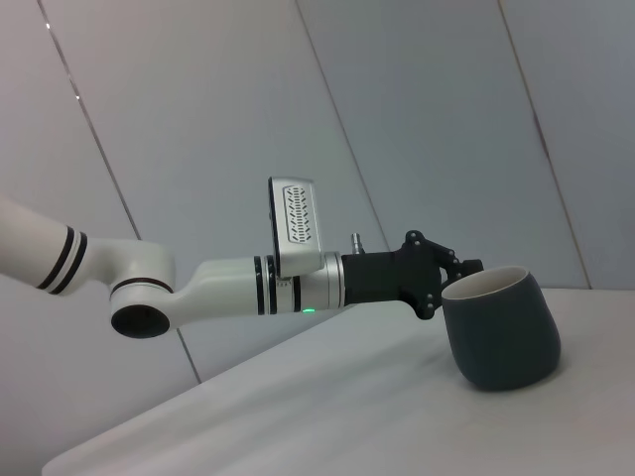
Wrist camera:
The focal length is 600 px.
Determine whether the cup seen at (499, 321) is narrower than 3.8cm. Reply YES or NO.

NO

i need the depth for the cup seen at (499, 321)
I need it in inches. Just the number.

19.9

